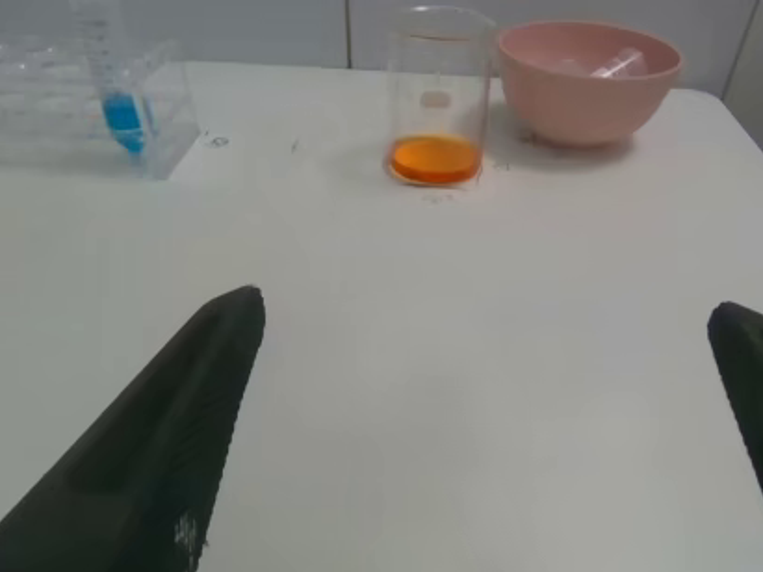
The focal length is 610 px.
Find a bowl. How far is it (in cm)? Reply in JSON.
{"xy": [581, 110], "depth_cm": 45.2}
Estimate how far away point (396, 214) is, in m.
0.42
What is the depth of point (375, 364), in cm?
30.8
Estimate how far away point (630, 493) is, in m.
0.26
